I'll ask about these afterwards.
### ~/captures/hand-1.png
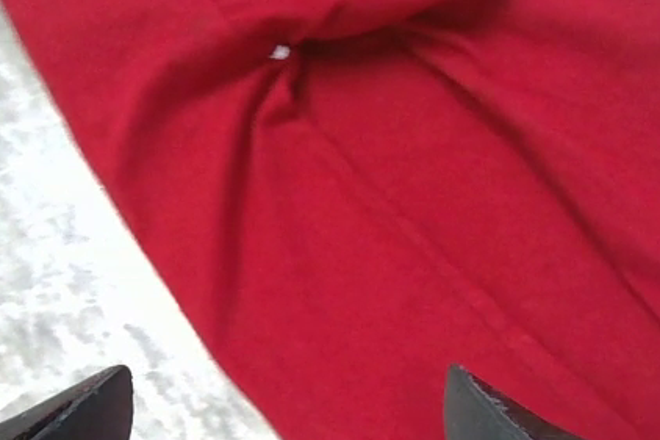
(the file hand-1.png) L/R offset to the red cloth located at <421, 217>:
6 centimetres to the right
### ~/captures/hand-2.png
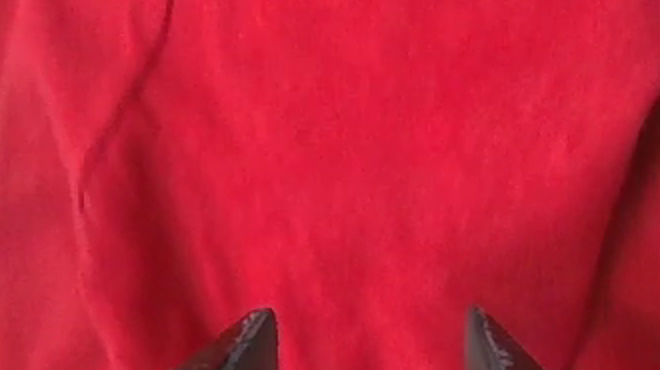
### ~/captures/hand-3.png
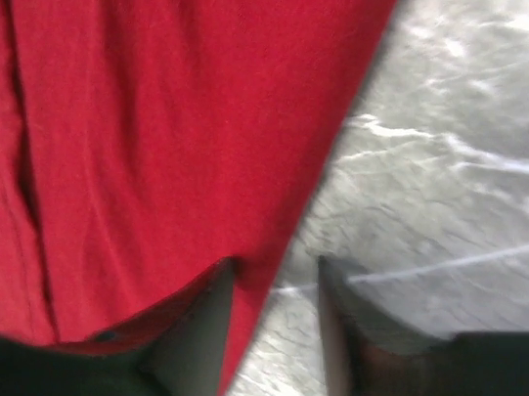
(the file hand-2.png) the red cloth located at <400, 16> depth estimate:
18 centimetres
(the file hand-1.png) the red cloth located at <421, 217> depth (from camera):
28 centimetres
